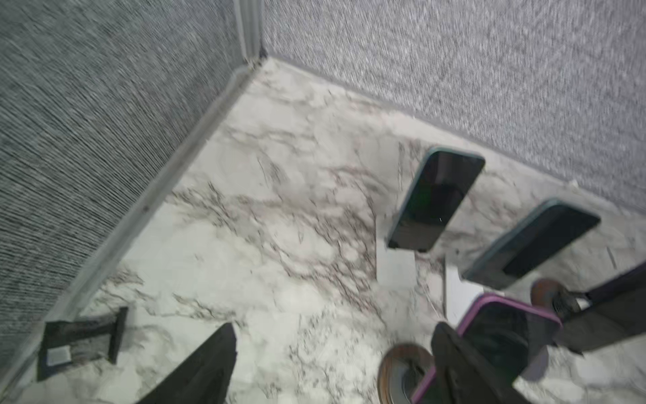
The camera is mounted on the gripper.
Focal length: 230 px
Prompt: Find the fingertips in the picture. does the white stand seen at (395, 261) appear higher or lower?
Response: The white stand seen at (395, 261) is higher in the picture.

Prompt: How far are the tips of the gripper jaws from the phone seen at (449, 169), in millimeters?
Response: approx 225 mm

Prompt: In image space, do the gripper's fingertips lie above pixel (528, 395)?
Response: Yes.

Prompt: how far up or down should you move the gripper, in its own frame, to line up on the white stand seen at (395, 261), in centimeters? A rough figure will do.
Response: It's 15 cm down in the gripper's frame.

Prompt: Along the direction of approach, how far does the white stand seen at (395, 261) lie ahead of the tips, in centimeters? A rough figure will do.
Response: Around 22 cm to go.

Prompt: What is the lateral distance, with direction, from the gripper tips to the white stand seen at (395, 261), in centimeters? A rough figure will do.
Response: My estimate is 10 cm right.

